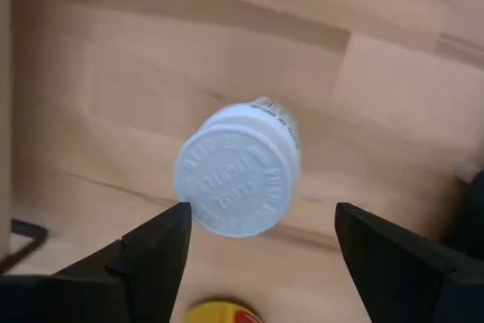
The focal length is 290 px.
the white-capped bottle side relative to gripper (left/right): Left.
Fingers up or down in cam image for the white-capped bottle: Up.
